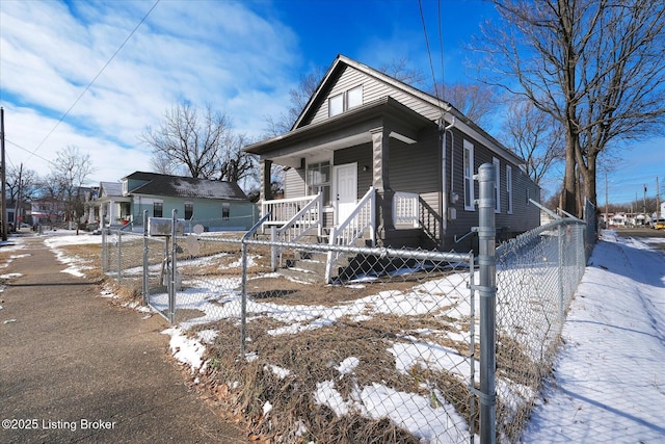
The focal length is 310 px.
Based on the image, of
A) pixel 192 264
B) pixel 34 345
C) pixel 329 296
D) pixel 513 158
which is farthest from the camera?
pixel 513 158

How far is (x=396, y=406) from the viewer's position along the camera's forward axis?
2.05 meters

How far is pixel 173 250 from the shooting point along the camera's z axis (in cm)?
401

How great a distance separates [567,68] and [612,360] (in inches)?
477

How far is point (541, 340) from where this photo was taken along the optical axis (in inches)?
117

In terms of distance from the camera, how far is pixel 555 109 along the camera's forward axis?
12.8 m

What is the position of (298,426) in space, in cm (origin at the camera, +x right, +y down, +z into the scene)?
(-22, 134, 204)

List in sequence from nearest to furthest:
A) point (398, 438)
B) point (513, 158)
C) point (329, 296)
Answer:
point (398, 438) < point (329, 296) < point (513, 158)

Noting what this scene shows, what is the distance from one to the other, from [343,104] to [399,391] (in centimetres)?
1045

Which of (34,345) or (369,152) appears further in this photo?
(369,152)

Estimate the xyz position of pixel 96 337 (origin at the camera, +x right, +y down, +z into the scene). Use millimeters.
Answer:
(-2953, 1441, 3881)

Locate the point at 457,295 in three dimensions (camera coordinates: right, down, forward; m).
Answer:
(1.99, 1.17, 4.93)

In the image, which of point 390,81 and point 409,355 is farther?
point 390,81

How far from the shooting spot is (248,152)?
1077cm

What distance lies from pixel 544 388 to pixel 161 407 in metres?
2.96

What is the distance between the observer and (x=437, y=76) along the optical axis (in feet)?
32.6

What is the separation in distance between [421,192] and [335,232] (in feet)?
12.3

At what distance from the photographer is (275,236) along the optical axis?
7.79 metres

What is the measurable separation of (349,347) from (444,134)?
282 inches

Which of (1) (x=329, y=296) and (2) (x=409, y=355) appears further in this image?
(1) (x=329, y=296)

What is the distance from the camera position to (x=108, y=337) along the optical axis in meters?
3.88

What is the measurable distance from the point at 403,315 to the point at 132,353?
10.4ft

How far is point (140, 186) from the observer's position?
84.7ft
